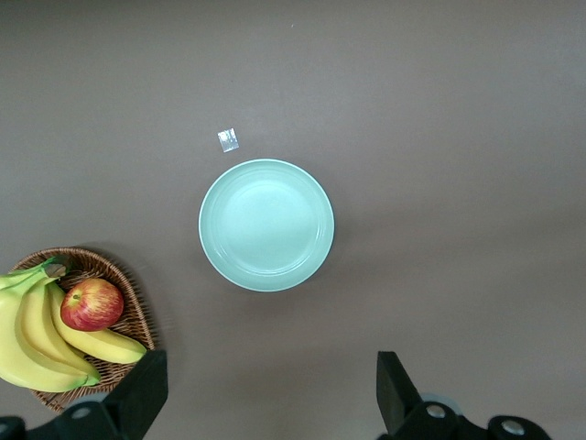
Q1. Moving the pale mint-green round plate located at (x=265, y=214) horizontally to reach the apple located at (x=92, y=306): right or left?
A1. left

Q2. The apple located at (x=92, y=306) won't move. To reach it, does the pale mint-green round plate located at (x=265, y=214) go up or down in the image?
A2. down

